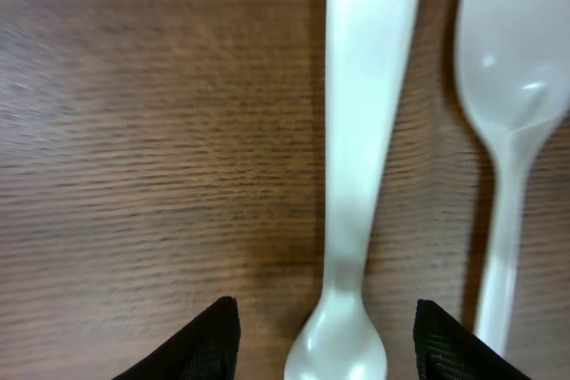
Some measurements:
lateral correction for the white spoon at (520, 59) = Right
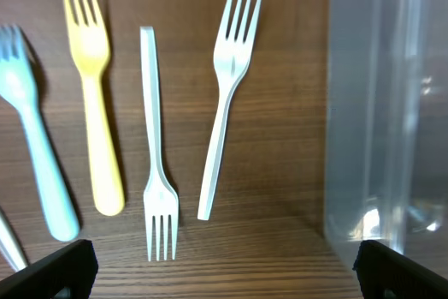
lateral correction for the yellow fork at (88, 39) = Left
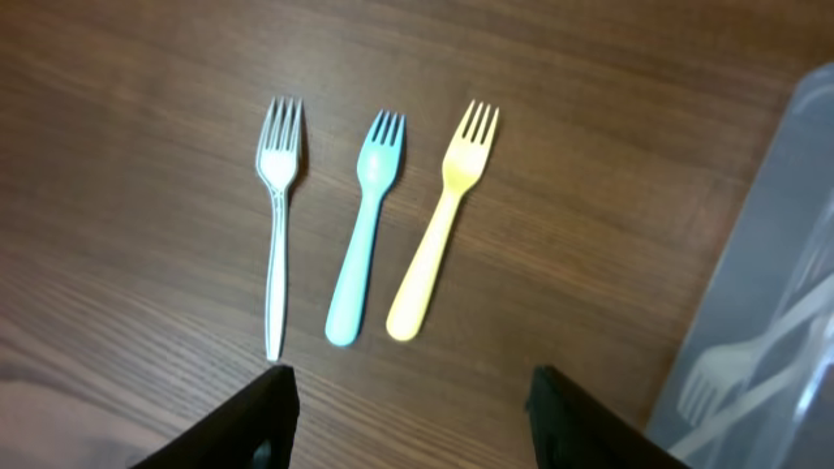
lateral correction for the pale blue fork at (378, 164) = Left
